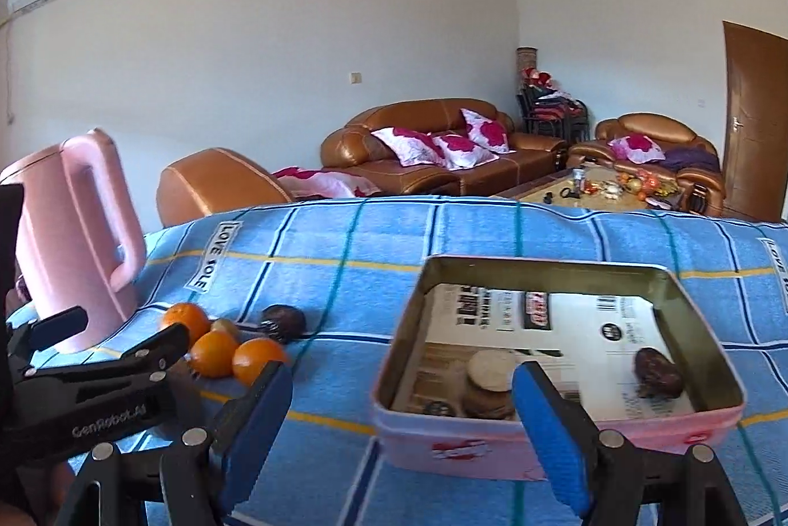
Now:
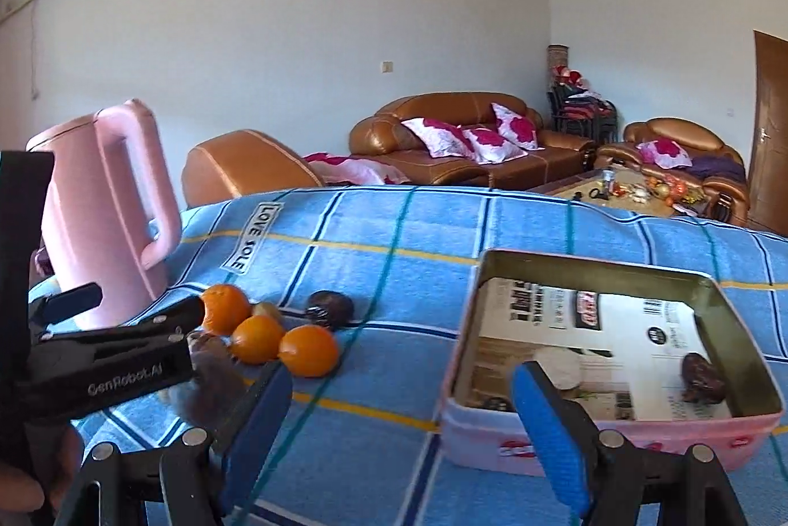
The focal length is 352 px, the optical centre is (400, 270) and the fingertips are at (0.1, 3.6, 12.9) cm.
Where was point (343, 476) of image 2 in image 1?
[289, 480]
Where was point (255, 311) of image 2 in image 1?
[213, 326]
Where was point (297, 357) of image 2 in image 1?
[249, 369]
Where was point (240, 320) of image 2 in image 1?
[198, 336]
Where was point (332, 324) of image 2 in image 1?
[284, 336]
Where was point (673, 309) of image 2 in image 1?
[629, 304]
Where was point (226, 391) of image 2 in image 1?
[190, 405]
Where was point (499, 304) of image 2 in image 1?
[446, 309]
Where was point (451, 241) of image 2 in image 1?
[400, 250]
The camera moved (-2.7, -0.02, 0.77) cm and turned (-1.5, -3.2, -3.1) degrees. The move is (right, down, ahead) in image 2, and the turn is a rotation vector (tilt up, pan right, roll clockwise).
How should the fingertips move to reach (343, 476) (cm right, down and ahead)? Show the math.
Same point in image 1: (289, 480)
Lens distortion: too large to triangulate
Depth by eye ≈ 15.4 cm
Right of the camera ≈ -2.8 cm
Down from the camera ≈ 10.3 cm
Offset = (right, down, depth) - fingertips = (-2.8, 10.3, 15.4) - (0.1, 3.6, 12.9) = (-2.9, 6.7, 2.5) cm
Would closing now pinch that exact spot? no
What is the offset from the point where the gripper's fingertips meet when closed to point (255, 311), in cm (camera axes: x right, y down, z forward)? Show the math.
Same point in image 1: (213, 326)
Lens distortion: too large to triangulate
Depth by eye ≈ 25.5 cm
Right of the camera ≈ -11.2 cm
Down from the camera ≈ 3.1 cm
Offset = (right, down, depth) - fingertips = (-11.2, 3.1, 25.5) - (0.1, 3.6, 12.9) = (-11.3, -0.5, 12.6) cm
Would closing now pinch that exact spot? no
